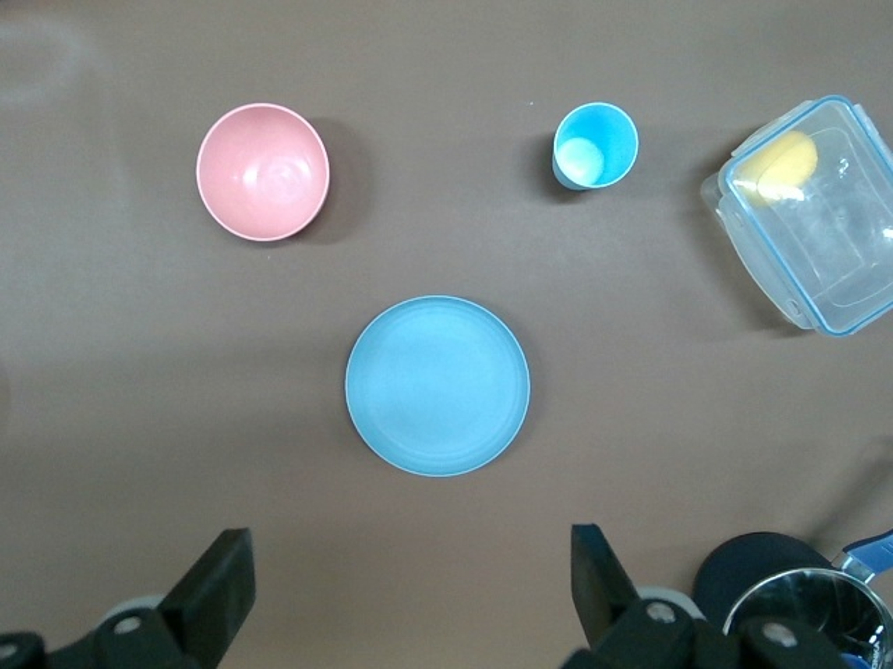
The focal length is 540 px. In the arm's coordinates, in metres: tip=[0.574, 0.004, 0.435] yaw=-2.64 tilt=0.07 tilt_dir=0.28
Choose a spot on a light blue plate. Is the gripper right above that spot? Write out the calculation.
Light blue plate: pixel (438, 385)
Going straight down, the gripper lands at: (463, 351)
Gap right in the image ≈ -0.028 m
Gap up in the image ≈ -0.037 m
Image right, in the arm's axes = (cos(yaw), sin(yaw)) = (cos(-2.64), sin(-2.64)) = (-0.877, -0.481)
Image up, in the arm's axes = (-sin(yaw), cos(yaw)) = (0.481, -0.877)
Move = gap right · image right + gap up · image up = -0.028 · (-0.877, -0.481) + (-0.037) · (0.481, -0.877) = (0.007, 0.046) m
Goal = tip + move = (0.574, 0.004) + (0.007, 0.046) = (0.581, 0.050) m
Length of the move = √(0.007² + 0.046²) = 0.047 m
Lined up (within 0.02 m)? 0.047 ≥ 0.02, so no
